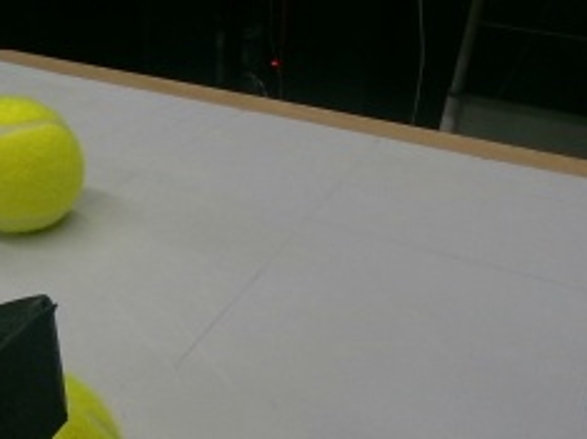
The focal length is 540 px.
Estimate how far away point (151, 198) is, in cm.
31.7
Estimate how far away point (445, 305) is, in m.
0.249
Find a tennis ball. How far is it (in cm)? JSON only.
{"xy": [11, 155], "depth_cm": 24.2}
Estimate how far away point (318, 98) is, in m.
1.731
